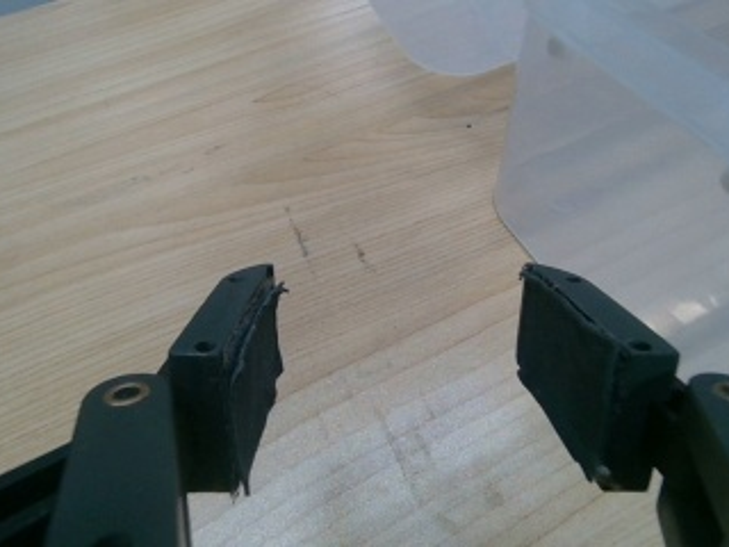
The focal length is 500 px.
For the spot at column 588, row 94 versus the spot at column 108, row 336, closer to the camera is the spot at column 588, row 94.
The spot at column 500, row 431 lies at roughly 163 mm from the camera.
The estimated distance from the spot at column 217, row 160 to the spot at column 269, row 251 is 65 mm.
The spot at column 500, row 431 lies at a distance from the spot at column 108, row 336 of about 150 mm.
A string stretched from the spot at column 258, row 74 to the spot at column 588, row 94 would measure 195 mm.
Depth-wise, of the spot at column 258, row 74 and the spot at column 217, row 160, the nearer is the spot at column 217, row 160.
